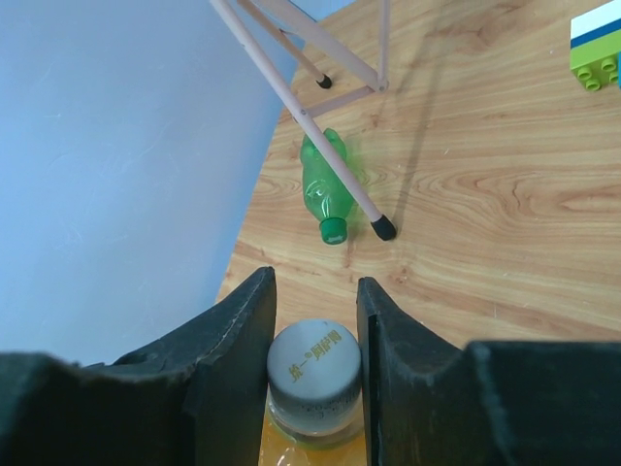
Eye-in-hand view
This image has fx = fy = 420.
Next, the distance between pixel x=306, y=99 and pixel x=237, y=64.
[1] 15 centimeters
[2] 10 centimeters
1

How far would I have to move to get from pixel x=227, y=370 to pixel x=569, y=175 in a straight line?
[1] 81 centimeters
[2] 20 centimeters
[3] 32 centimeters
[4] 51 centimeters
3

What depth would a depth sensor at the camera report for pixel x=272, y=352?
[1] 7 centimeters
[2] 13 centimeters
2

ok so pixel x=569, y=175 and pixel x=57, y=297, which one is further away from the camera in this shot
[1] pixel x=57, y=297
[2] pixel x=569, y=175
1

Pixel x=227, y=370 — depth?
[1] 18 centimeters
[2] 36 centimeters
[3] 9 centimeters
3

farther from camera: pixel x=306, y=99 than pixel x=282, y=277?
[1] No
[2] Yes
2

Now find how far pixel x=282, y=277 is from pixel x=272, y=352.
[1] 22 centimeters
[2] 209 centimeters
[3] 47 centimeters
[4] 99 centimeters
3

